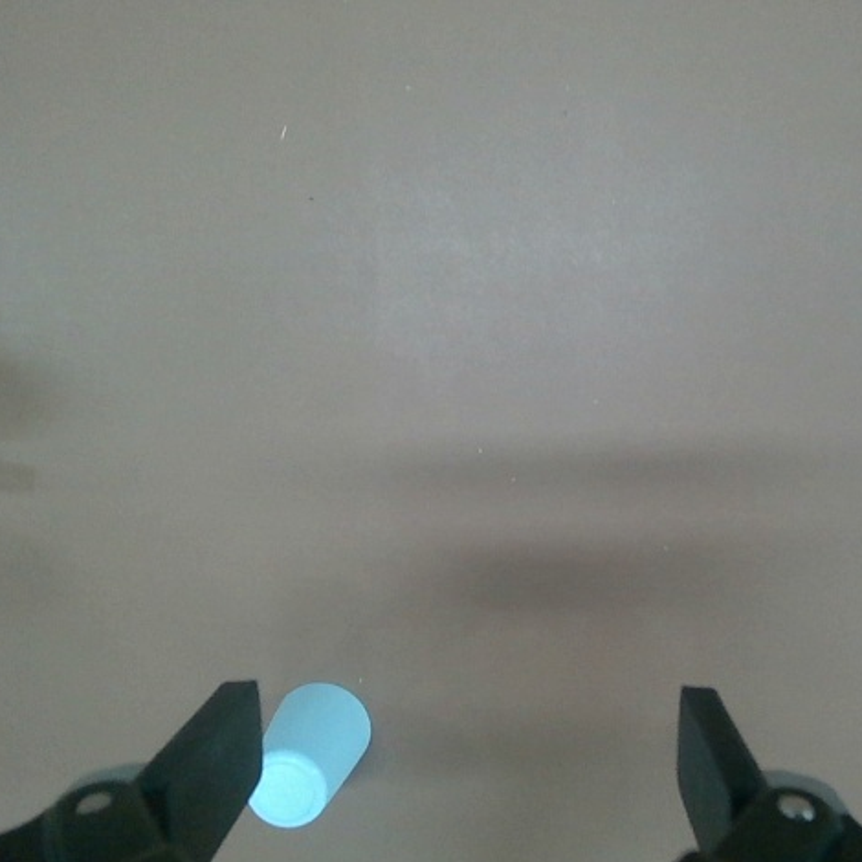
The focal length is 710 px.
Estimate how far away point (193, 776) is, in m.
0.119
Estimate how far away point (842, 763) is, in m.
0.543
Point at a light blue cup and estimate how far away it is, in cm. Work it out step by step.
Pixel: (318, 738)
Edges: (263, 817), (346, 692)
Size in the image = sqrt((346 - 263)^2 + (817 - 692)^2) = 150 px
Physical size: about 10.1 cm
Distance = focal length * physical size / size in the image = 710 * 10.1 / 150 = 47.8 cm
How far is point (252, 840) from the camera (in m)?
0.570
